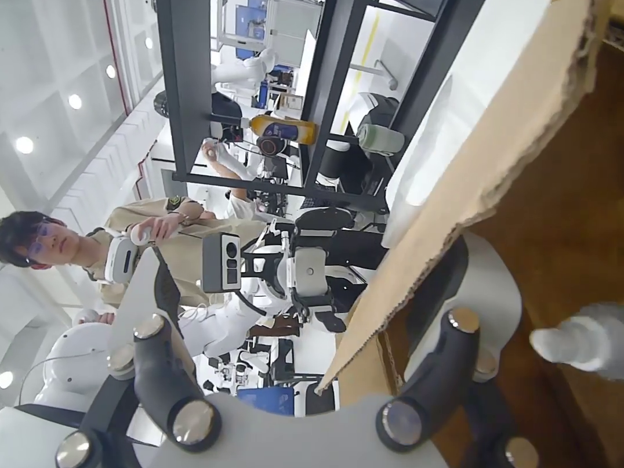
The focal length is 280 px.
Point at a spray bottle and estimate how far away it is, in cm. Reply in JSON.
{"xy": [604, 348], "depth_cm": 11.7}
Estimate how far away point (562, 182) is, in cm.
17.8
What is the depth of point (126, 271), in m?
0.86
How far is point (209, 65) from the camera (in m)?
0.74
